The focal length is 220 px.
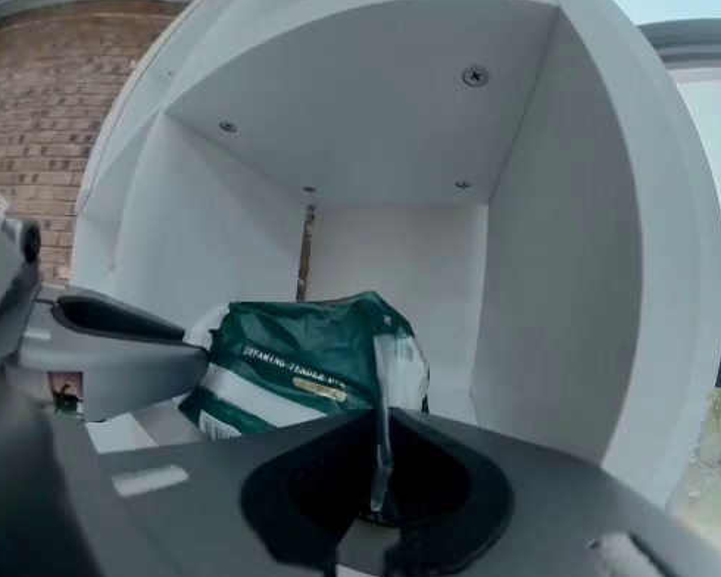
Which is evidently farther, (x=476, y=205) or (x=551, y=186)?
(x=476, y=205)

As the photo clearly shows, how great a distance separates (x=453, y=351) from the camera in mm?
243

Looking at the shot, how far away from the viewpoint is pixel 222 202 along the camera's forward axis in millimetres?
194

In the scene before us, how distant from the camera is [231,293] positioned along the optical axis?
21.9 centimetres

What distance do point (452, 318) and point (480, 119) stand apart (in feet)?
0.66

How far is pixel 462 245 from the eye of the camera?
24.6 cm

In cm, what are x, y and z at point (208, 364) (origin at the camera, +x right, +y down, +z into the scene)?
(-10.4, 5.0, 13.2)

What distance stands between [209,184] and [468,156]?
22.8 centimetres

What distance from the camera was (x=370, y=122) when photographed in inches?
5.59

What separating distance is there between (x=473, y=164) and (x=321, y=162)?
14.3 cm

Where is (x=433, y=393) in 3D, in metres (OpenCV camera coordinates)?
(0.086, 0.126, 0.240)

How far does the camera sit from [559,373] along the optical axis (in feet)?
0.20

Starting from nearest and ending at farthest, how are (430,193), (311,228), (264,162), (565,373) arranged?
1. (565,373)
2. (264,162)
3. (430,193)
4. (311,228)

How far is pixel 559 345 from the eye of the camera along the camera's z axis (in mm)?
64

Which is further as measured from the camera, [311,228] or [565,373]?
[311,228]

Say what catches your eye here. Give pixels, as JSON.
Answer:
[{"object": "pack", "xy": [296, 356]}]

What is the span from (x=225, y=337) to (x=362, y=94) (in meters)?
0.18

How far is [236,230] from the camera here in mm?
215
